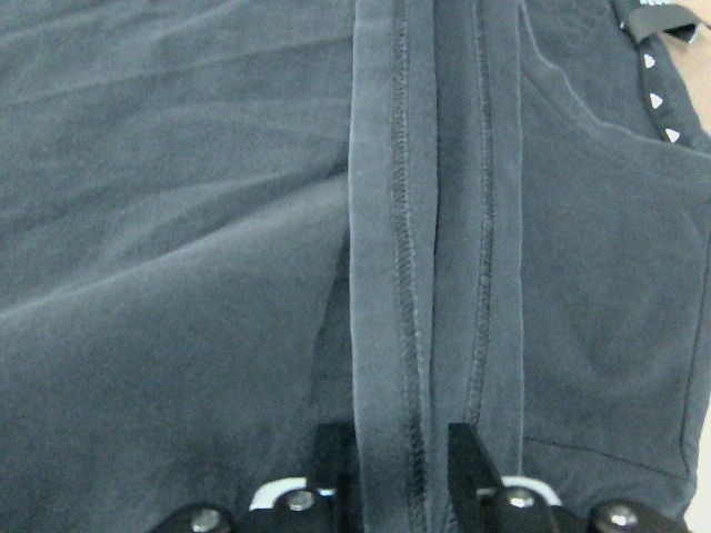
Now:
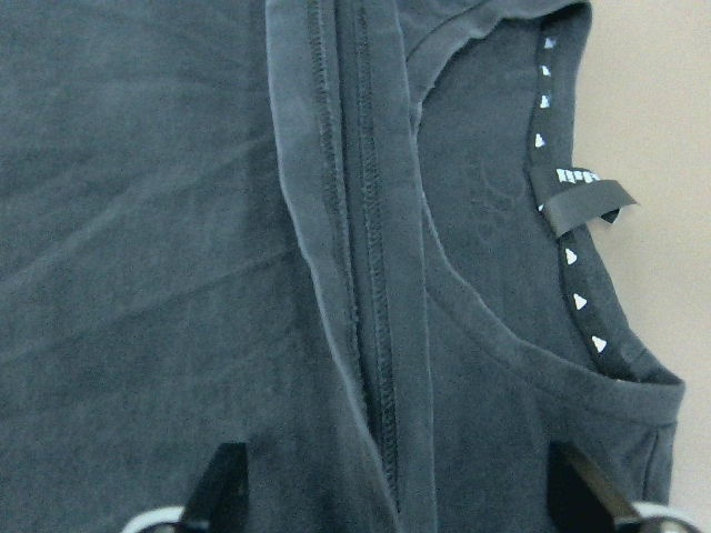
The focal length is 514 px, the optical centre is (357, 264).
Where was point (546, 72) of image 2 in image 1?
out of view
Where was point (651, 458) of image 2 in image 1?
out of view
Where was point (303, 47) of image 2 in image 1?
out of view
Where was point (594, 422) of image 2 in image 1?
out of view
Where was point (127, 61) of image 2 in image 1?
out of view
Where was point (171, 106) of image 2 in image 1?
out of view
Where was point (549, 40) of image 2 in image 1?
out of view
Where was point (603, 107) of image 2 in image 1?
out of view
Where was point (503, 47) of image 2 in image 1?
out of view
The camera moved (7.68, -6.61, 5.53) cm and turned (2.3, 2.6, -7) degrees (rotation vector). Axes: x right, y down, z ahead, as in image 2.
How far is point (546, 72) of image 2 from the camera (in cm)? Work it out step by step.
In image 1: out of view, so can't triangulate
Depth by eye ~ 25.4 cm
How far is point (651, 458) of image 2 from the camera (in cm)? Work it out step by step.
In image 1: out of view, so can't triangulate
Depth by eye ~ 18.0 cm
